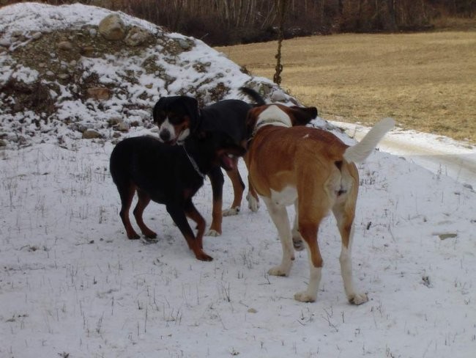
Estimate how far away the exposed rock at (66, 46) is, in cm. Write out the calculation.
Edge pixels: (57, 45), (72, 46)
True size ≈ 33.9 cm
Apparent size = √((72 − 57)² + (46 − 45)²) = 15 px
Focal length ≈ 600 px
Depth = focal length × true size / apparent size = 600 × 33.9 / 15 = 1356.0 cm
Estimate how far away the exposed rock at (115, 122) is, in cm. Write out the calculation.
Edge pixels: (108, 124), (122, 118)
True size ≈ 29.5 cm
Apparent size = √((122 − 108)² + (124 − 118)²) = 15 px
Depth = focal length × true size / apparent size = 600 × 29.5 / 15 = 1180.0 cm
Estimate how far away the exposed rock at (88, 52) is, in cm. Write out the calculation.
Edge pixels: (79, 50), (95, 50)
True size ≈ 34.6 cm
Apparent size = 95 − 79 = 16 px
Depth = focal length × true size / apparent size = 600 × 34.6 / 16 = 1297.5 cm
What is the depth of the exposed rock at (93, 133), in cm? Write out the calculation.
Edge pixels: (82, 135), (101, 135)
True size ≈ 36.1 cm
Apparent size = 101 − 82 = 19 px
Depth = focal length × true size / apparent size = 600 × 36.1 / 19 = 1140.0 cm
